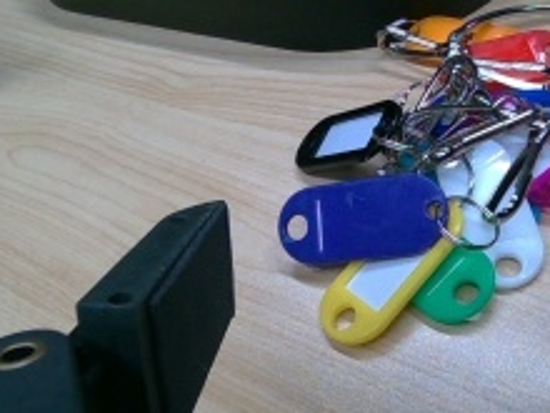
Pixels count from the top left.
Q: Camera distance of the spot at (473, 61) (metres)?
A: Somewhere near 0.170 metres.
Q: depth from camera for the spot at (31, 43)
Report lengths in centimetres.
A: The depth is 30.5 centimetres.
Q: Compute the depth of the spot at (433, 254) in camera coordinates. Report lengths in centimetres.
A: It's about 13.2 centimetres away.
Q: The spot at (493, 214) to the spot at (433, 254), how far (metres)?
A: It comes to 0.019 metres.
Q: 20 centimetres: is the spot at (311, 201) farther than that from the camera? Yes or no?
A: No.
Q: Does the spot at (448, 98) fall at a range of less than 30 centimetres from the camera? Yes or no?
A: Yes.
